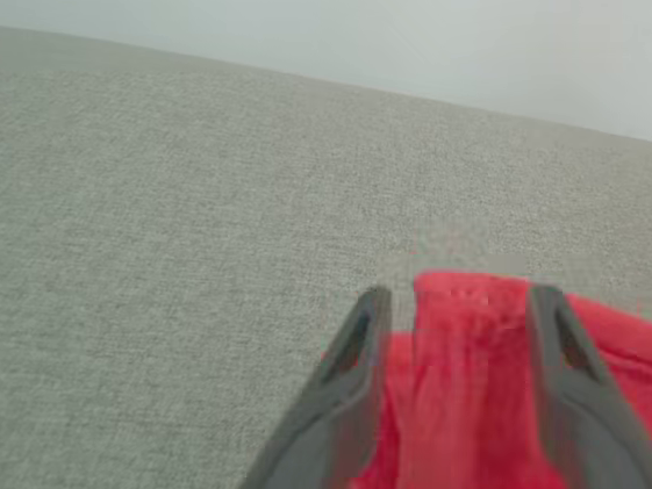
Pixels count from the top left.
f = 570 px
What is the true 3D distance from the spot at pixel column 158, row 138 to the spot at pixel column 222, row 181?
4.4 centimetres
Distance of the spot at pixel column 55, row 225 from the lens?
22.3 centimetres
Check whether the distance from the camera to the spot at pixel column 158, row 138 is below 14 centimetres. Answer yes or no.
No
need distance the spot at pixel column 203, row 345 to the spot at pixel column 227, row 347
0.7 centimetres
What's the camera's distance to the spot at pixel column 222, row 181?
25.2 centimetres
